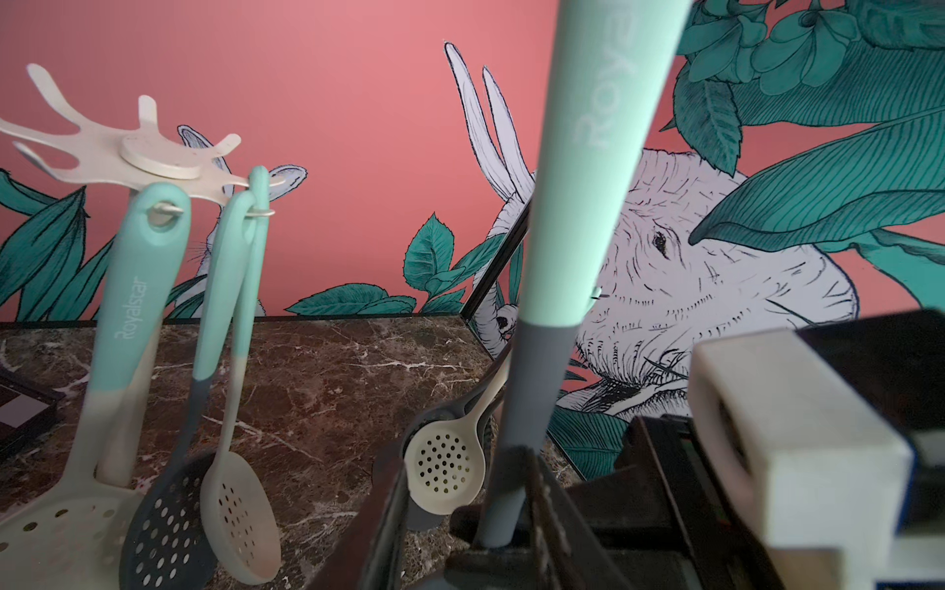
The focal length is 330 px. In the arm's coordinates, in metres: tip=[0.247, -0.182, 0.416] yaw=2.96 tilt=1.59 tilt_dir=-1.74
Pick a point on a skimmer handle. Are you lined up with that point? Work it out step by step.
Skimmer handle: pixel (578, 203)
Going straight down, the gripper lands at: (464, 473)
Error right in the picture ≈ -0.019 m (measured parallel to the ground, though from here the point appears right of the landing spot)
Error up in the picture ≈ -0.008 m (measured parallel to the ground, though from here the point appears above the landing spot)
Picture right, in the arm's axes = (cos(yaw), sin(yaw)) = (cos(2.96), sin(2.96)) = (-0.984, 0.181)
Picture up, in the arm's axes = (-sin(yaw), cos(yaw)) = (-0.181, -0.984)
Move = error right · picture right + error up · picture up = -0.019 · (-0.984, 0.181) + (-0.008) · (-0.181, -0.984) = (0.020, 0.004) m
Target = tip + move = (0.247, -0.182) + (0.020, 0.004) = (0.267, -0.178) m
Distance to move = √(0.020² + 0.004²) = 0.02040 m
Lined up (within 0.02 m)? 0.02040 ≥ 0.02, so no
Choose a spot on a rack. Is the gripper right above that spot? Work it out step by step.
Rack: pixel (162, 163)
Going straight down, the gripper lands at: (464, 473)
Error right in the picture ≈ -0.139 m
Error up in the picture ≈ 0.072 m
Picture right, in the arm's axes = (cos(yaw), sin(yaw)) = (cos(2.96), sin(2.96)) = (-0.984, 0.181)
Picture up, in the arm's axes = (-sin(yaw), cos(yaw)) = (-0.181, -0.984)
Move = error right · picture right + error up · picture up = -0.139 · (-0.984, 0.181) + 0.072 · (-0.181, -0.984) = (0.124, -0.096) m
Target = tip + move = (0.247, -0.182) + (0.124, -0.096) = (0.371, -0.278) m
Distance to move = √(0.124² + (-0.096)²) = 0.157 m
Lined up (within 0.02 m)? 0.157 ≥ 0.02, so no
